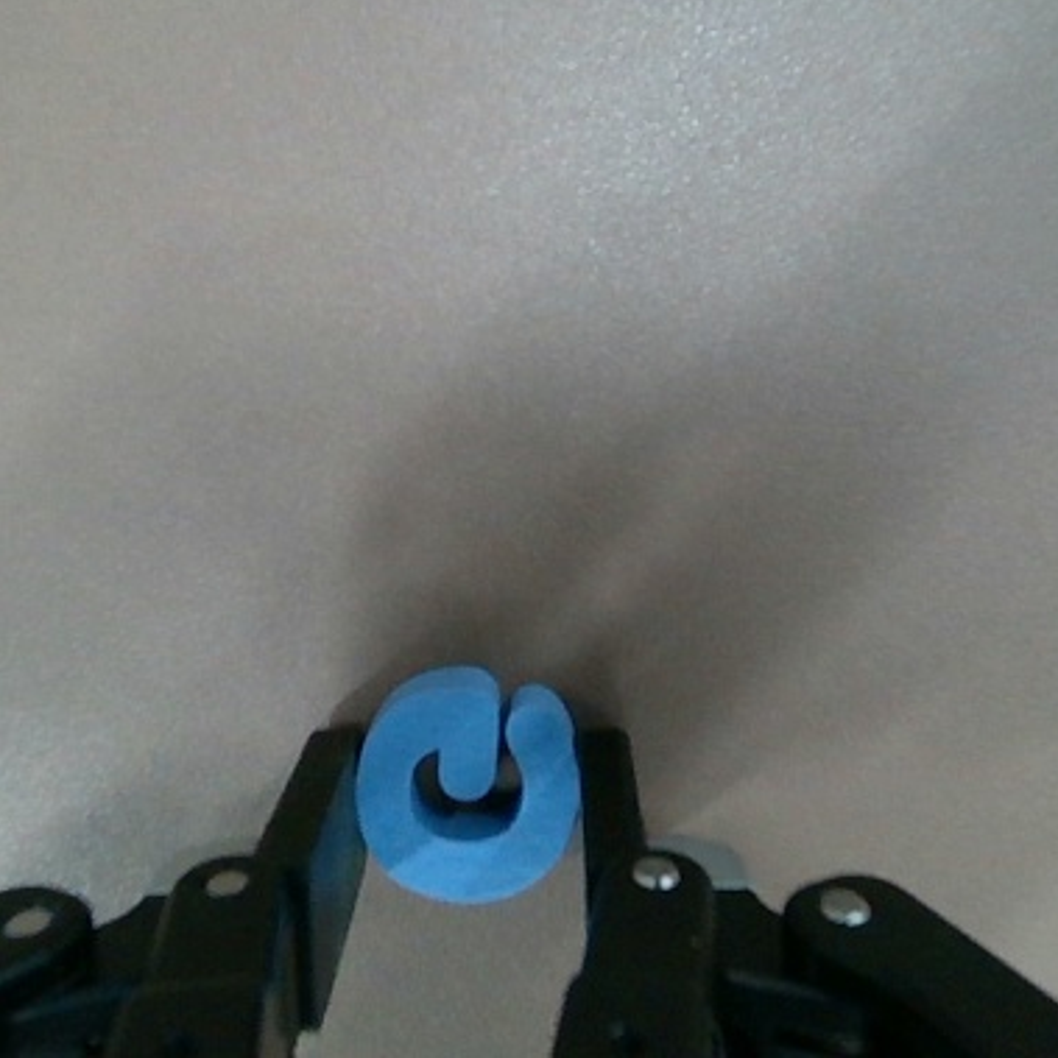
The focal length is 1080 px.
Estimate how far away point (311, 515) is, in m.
0.15
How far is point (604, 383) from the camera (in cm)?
15.2
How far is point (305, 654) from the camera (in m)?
0.16
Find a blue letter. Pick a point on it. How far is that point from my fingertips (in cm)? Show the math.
Where the fingertips would meet: at (467, 785), depth ≈ 16.4 cm
Blue letter: at (462, 794), depth ≈ 14.9 cm
Ahead = object depth − fingertip depth = 14.9 − 16.4 = -1.5 cm
Right of the fingertips ≈ 0.0 cm
Down from the fingertips ≈ -0.4 cm
Straight-line distance = √(ahead² + right² + down²) = √((-1.5)² + 0.0² + (-0.4)²) = 1.6 cm
